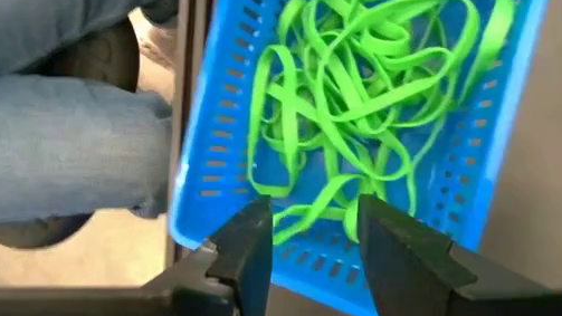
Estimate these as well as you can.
Measured from the camera, point (x=272, y=47) is 163 mm away.
Seen from the camera, point (x=262, y=152) lies at a depth of 194 mm.
The depth of point (x=231, y=153) is 177 mm.
The estimated depth of point (x=77, y=273) from the camera is 1316 mm.
The 3D distance between point (x=539, y=131) and point (x=266, y=273) comes to 143 mm.
When point (x=266, y=273) and point (x=539, y=131) are compared by camera distance, the farther is point (x=539, y=131).
